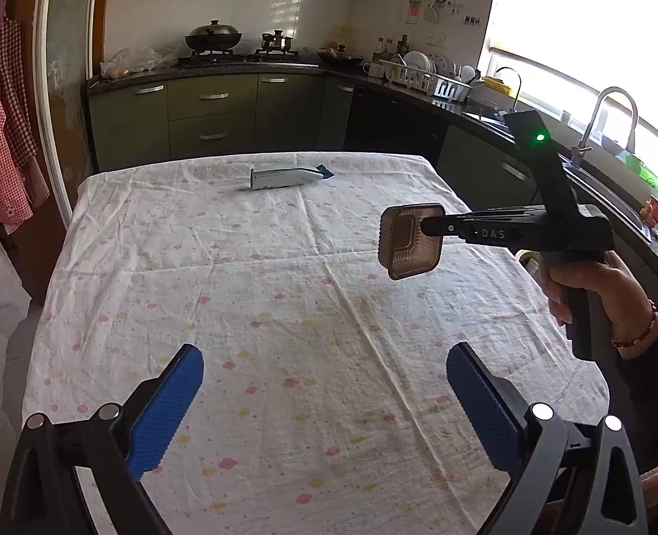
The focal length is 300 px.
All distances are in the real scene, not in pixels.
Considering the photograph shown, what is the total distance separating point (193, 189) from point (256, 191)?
0.090m

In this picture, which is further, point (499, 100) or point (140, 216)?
point (499, 100)

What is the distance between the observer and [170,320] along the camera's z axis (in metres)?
0.226

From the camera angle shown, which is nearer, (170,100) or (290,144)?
(170,100)

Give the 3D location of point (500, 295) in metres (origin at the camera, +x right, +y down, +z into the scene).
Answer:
(0.207, 0.034, 0.319)

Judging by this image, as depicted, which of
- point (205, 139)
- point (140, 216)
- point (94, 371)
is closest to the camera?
point (94, 371)

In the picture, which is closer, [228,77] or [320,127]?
[228,77]

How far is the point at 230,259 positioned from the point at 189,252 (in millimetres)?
47

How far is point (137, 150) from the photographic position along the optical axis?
1174 millimetres

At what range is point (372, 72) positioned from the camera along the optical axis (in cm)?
143.3

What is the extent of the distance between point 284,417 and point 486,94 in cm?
163.6

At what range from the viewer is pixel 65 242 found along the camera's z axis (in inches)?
10.38

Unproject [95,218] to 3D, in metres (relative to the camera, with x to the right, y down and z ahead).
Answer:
(-0.302, -0.063, 0.300)

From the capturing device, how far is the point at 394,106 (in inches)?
43.97

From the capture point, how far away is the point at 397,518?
0.139 meters

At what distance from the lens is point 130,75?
1.015m

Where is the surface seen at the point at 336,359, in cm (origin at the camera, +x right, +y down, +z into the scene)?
(0.6, 7.2, 22.9)

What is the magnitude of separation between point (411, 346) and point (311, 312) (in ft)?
0.303

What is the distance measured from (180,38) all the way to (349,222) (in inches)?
70.62

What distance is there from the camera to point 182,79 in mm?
1083

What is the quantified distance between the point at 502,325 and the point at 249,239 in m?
0.292

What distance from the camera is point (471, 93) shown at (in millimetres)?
1260

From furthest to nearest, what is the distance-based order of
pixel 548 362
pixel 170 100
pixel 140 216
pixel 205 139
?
pixel 205 139 > pixel 170 100 > pixel 140 216 > pixel 548 362
